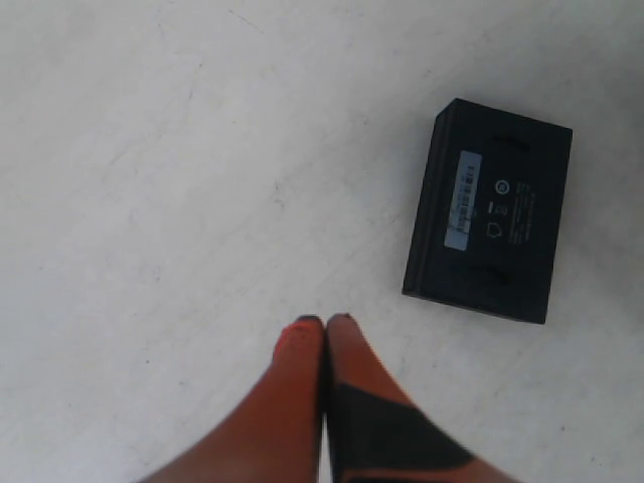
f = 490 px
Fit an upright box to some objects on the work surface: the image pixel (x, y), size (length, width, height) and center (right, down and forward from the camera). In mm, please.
- black rectangular battery: [485, 235], [80, 54, 23], [67, -12, 208] mm

